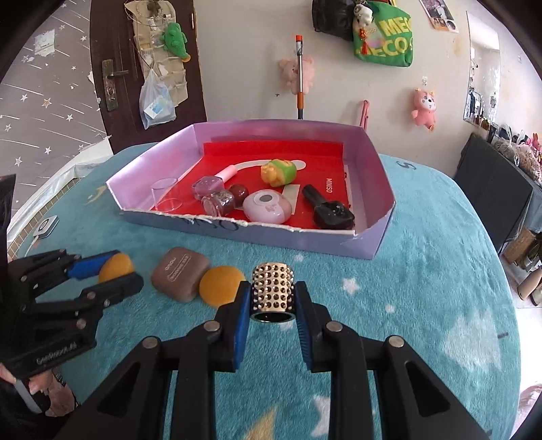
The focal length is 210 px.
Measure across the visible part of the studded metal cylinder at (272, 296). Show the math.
Physical size: about 3.6 cm
Edges: (272, 262), (272, 322)
Size in pixels = 322 - 262 = 60 px
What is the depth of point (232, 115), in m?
1.216
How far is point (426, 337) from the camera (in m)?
0.116
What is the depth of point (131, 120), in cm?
69.6
